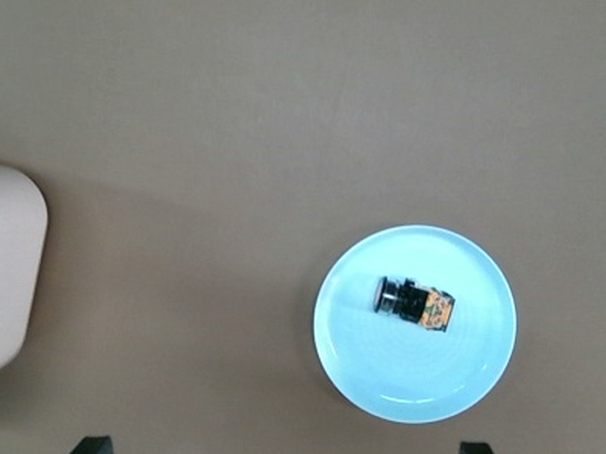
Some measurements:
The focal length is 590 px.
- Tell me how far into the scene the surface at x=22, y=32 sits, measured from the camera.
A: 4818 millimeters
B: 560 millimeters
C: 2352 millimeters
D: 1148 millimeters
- B
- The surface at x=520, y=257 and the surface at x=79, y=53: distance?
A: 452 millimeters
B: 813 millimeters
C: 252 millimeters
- A
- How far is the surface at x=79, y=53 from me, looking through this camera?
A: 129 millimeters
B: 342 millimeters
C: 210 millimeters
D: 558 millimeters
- D
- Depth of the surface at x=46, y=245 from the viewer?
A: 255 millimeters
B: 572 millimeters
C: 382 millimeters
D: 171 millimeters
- B
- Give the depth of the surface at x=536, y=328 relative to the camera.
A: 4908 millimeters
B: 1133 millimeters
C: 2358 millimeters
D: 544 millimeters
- D
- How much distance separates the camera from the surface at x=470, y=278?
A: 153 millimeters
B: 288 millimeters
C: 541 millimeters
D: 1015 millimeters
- C
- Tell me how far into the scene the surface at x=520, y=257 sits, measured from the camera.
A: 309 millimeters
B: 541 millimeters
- B
